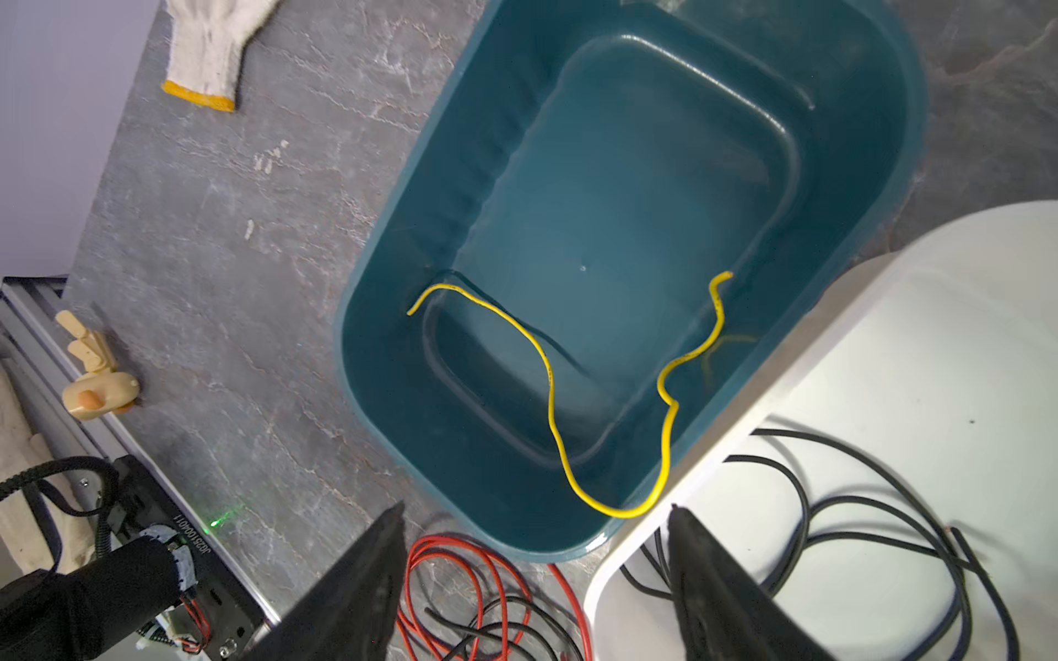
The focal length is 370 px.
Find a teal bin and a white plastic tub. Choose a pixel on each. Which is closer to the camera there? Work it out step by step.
Teal bin: pixel (644, 147), depth ≈ 19.8 cm
White plastic tub: pixel (916, 368), depth ≈ 17.3 cm
Comparison: 17.3 < 19.8
Answer: white plastic tub
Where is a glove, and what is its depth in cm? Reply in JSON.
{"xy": [215, 26], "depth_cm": 26.6}
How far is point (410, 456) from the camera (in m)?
0.19
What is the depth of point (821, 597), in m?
0.19
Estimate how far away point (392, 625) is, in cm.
8.9
